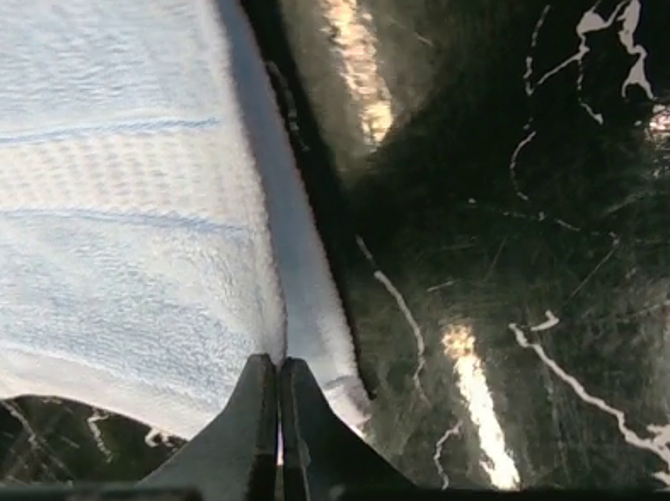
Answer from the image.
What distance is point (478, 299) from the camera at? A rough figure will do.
Point (478, 299) sits about 6 in away.
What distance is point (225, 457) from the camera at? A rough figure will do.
Point (225, 457) sits about 3 in away.
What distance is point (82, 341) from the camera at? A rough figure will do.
Point (82, 341) sits about 8 in away.
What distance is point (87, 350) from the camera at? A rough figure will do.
Point (87, 350) sits about 8 in away.
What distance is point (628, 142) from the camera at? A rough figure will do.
Point (628, 142) sits about 5 in away.
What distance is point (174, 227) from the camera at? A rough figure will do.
Point (174, 227) sits about 6 in away.
